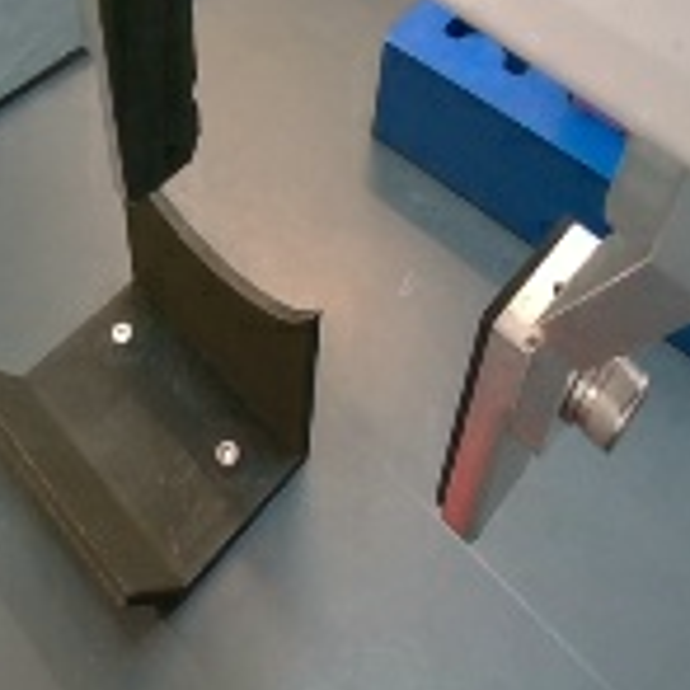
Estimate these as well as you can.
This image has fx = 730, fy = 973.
How far does the board seen at [546, 157] lie from the point of view of this shot?
16 inches
How far does the point at [363, 485] lie from the point of view of this shot?
13 inches
How far does the fixture seen at [147, 434] lie from the point of view of this shot?
13 inches
How far does the point at [354, 283] lie from the point of view of this shot?
16 inches
How far does the point at [368, 617] lie from the point of view of this shot?
12 inches
